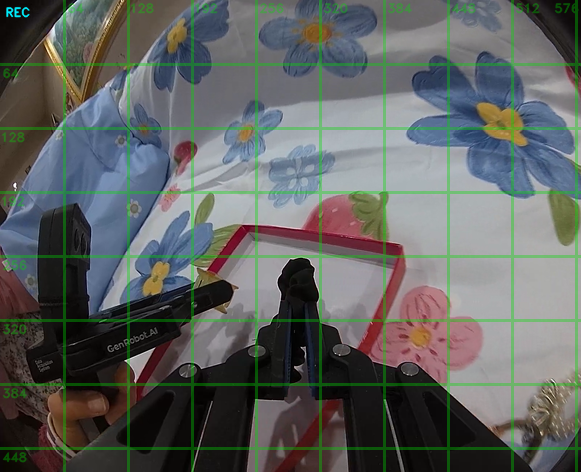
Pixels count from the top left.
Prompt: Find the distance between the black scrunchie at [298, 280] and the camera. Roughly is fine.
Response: 6 inches

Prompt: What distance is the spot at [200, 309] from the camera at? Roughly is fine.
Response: 6 inches

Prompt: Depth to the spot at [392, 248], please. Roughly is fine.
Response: 6 inches

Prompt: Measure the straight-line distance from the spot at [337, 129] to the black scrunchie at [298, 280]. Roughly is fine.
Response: 10 inches

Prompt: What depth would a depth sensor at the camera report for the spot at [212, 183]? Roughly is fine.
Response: 16 inches

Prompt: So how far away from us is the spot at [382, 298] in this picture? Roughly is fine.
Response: 5 inches

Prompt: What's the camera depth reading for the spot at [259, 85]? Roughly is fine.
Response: 12 inches

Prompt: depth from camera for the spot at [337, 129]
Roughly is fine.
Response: 11 inches

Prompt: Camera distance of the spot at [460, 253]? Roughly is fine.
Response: 6 inches

